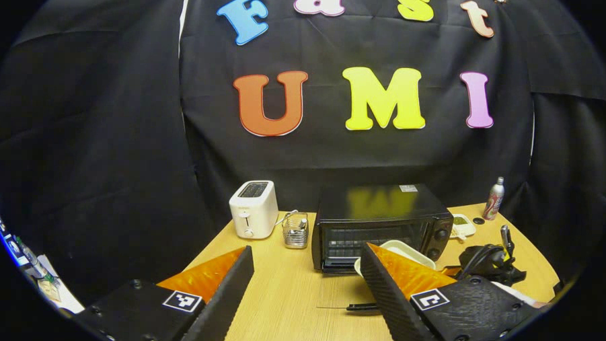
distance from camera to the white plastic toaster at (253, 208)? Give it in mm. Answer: Roughly 606 mm.
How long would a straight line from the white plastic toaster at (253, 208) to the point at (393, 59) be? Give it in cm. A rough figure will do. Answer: Roughly 79 cm.
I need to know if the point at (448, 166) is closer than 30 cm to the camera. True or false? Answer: False.
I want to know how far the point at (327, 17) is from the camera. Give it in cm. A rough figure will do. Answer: Roughly 64 cm.
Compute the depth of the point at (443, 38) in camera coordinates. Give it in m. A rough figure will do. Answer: Roughly 0.60 m.
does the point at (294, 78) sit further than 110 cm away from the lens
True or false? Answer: False.
